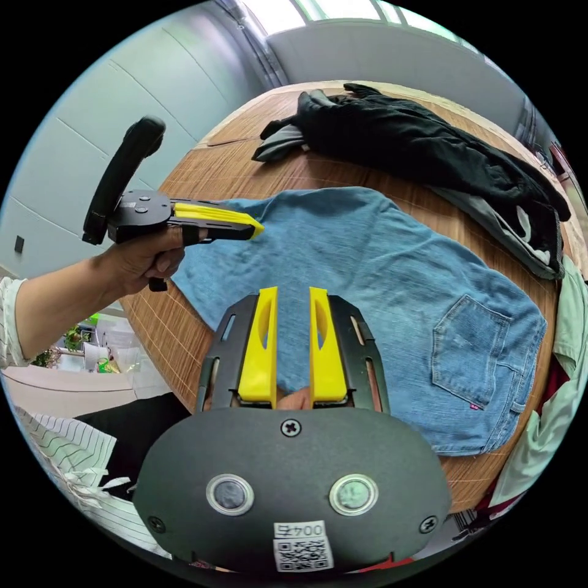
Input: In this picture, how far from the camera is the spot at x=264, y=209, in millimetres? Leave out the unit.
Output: 342
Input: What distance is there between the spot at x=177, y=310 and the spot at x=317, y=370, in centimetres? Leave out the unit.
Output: 47.9
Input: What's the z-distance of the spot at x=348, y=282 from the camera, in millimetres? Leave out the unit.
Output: 270
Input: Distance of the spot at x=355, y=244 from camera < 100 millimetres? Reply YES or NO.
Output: NO
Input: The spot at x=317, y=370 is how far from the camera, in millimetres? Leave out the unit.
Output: 69
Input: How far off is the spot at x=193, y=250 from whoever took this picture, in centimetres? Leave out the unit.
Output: 42.1
